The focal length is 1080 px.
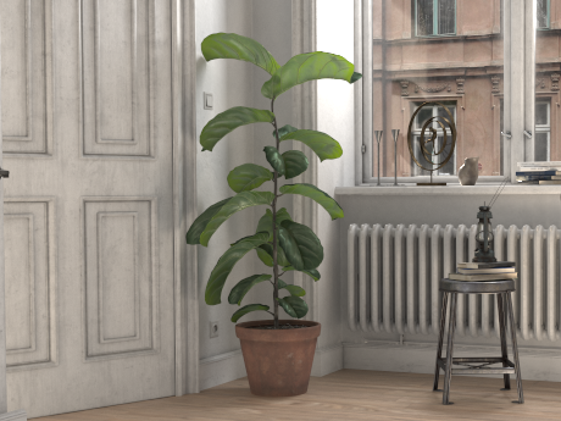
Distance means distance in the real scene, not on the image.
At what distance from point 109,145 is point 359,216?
1.45 metres

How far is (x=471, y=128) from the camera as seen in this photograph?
5.52 meters

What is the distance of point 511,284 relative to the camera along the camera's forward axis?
4.65 metres

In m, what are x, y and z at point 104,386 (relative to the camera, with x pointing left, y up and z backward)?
(0.75, -0.75, -4.68)

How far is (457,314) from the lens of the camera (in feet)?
16.8

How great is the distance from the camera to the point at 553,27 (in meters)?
5.32

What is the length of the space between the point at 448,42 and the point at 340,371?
1.79 m

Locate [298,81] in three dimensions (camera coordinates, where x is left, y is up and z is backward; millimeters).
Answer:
(-82, 583, -4906)

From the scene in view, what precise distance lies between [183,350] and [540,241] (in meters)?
1.72

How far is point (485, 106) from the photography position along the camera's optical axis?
216 inches

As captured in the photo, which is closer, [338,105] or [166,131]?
[166,131]

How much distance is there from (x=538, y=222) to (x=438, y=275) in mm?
546

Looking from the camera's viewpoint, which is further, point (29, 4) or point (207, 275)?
point (207, 275)

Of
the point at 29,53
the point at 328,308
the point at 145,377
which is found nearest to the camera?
the point at 29,53

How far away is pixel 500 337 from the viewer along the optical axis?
4.89m

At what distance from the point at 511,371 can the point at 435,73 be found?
1746 millimetres

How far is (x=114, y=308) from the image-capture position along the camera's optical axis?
15.5 feet

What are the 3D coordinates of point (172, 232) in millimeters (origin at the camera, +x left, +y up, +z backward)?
(480, -99, -4902)

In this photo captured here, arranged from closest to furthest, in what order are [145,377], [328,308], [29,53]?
[29,53] → [145,377] → [328,308]

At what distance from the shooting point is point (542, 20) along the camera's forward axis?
534 cm

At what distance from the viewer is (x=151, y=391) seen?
4.84 meters

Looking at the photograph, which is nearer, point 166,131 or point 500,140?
point 166,131

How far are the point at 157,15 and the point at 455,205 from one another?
170 cm
